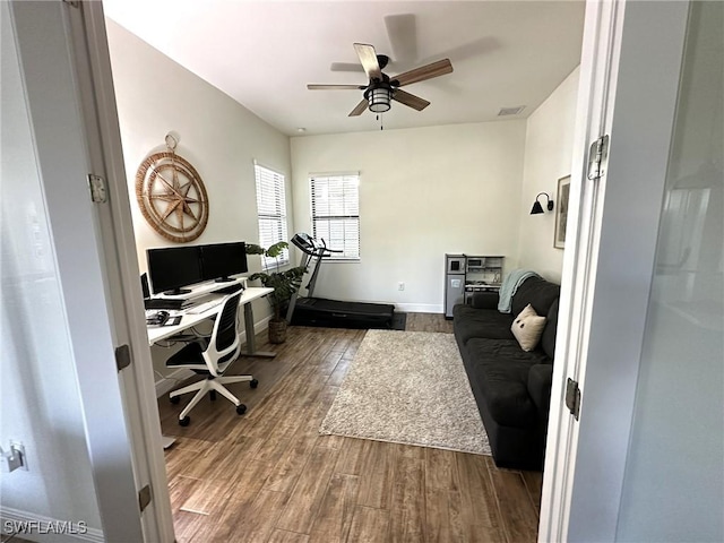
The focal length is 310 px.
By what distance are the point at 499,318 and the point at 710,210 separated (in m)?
2.91

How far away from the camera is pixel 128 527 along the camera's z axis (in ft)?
3.66

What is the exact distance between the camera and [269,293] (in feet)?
11.6

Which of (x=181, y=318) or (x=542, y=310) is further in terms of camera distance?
(x=542, y=310)

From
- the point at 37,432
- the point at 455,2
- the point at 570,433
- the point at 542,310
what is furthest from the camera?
the point at 542,310

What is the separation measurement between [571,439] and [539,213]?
350cm

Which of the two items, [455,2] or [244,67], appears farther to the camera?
[244,67]

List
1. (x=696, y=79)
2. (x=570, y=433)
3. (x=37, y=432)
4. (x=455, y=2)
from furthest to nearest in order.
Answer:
(x=455, y=2) → (x=37, y=432) → (x=570, y=433) → (x=696, y=79)

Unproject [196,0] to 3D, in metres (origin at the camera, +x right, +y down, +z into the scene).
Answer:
(-1.05, -1.71, 1.94)

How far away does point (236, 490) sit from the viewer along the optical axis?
167 centimetres

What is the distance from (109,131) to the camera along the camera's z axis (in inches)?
37.5

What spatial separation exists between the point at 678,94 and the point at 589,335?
487mm

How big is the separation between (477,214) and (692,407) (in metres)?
4.33

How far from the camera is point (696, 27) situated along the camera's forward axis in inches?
22.2

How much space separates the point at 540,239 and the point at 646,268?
362 centimetres

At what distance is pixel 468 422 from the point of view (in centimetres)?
220

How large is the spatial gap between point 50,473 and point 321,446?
4.25ft

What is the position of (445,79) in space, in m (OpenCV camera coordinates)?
(0.83, -1.91, 3.07)

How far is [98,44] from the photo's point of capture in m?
0.91

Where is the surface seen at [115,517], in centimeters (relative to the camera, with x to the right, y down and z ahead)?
(-88, 88, 110)

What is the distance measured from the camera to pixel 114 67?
2199 millimetres

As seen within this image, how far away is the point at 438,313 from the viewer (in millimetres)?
4984

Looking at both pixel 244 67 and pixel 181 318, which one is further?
pixel 244 67
